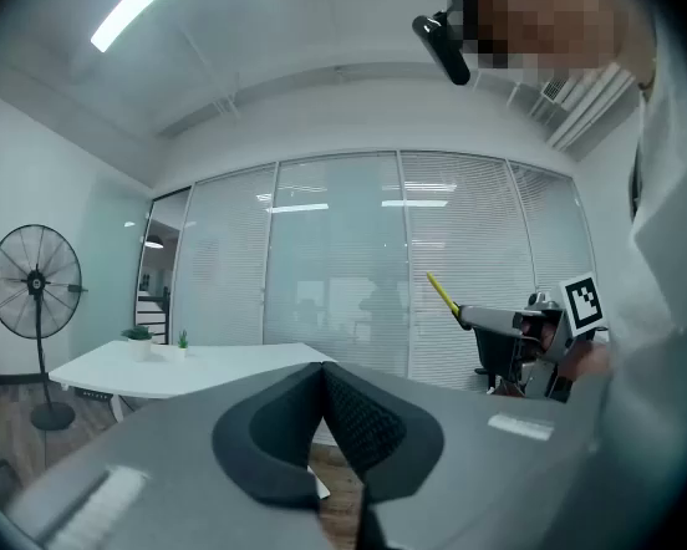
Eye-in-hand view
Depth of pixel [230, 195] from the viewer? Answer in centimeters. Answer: 160.6cm.
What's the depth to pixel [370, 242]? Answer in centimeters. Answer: 139.4cm.
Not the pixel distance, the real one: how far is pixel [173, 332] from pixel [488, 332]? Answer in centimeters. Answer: 234.8cm.
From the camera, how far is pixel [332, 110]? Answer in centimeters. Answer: 162.5cm.
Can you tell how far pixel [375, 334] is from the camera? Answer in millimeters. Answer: 1295mm.
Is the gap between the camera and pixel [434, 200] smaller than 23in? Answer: No.
